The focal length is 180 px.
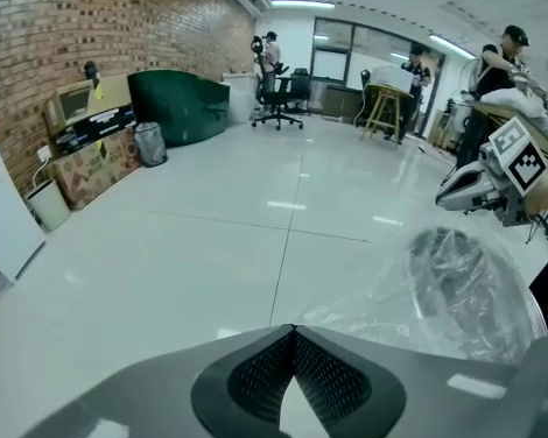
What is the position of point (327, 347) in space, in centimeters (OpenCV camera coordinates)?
(2.5, 6.3, 7.0)

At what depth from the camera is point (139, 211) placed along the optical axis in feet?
2.361

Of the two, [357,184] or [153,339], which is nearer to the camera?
[153,339]

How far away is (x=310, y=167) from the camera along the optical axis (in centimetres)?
112.3

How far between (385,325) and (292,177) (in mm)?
829

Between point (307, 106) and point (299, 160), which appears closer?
point (299, 160)

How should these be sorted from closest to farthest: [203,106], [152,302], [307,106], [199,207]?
[152,302]
[199,207]
[203,106]
[307,106]

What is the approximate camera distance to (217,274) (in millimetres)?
471

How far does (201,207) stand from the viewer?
2.405 ft

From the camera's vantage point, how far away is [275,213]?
703 mm

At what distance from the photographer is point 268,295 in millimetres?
423

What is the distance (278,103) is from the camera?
6.745ft

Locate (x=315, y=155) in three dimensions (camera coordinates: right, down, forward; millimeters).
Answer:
(316, -503, 1337)

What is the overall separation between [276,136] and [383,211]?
141.8cm

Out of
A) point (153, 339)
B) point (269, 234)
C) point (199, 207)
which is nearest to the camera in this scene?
point (153, 339)

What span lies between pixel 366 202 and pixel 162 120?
1.688 meters

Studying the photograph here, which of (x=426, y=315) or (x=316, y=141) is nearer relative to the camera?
(x=426, y=315)

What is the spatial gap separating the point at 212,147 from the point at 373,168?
1.321 m

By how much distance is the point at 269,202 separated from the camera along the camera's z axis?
2.526 feet

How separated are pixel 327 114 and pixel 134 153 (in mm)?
3739

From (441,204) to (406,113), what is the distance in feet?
9.179

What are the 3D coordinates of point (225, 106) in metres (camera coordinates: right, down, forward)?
(-0.559, -1.286, 1.856)

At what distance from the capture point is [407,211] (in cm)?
76.4
